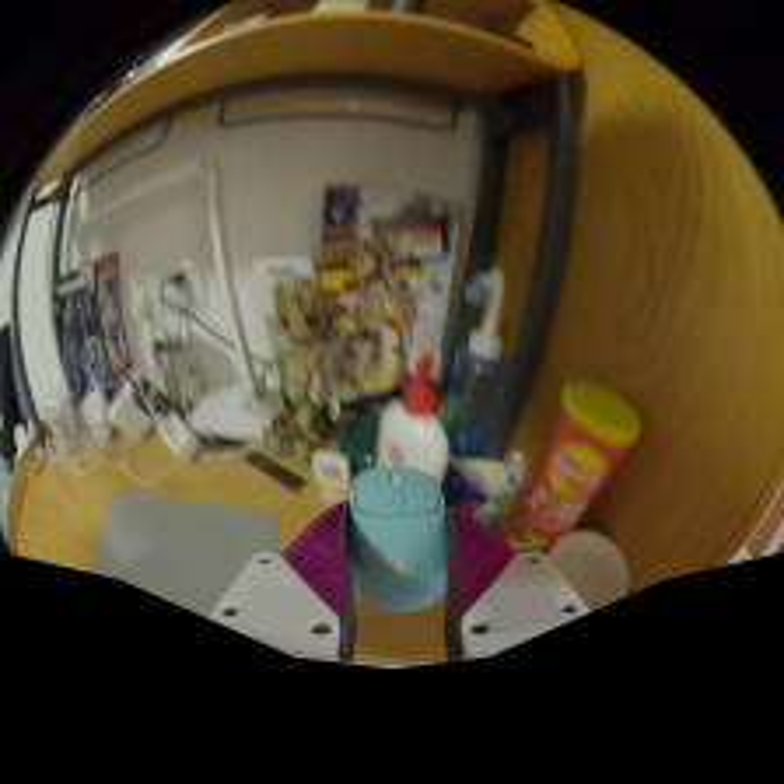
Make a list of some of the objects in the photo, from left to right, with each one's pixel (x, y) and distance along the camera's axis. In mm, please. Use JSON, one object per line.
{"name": "white power adapter", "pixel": [176, 435], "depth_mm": 352}
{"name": "white desk lamp", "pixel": [229, 411], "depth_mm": 441}
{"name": "dark green bowl", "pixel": [358, 439], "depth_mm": 408}
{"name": "white bottle", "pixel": [414, 435], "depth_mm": 260}
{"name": "clear pump bottle", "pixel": [467, 411], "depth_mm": 390}
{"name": "red chip canister", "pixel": [593, 432], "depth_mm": 170}
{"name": "white cup", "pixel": [593, 565], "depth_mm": 211}

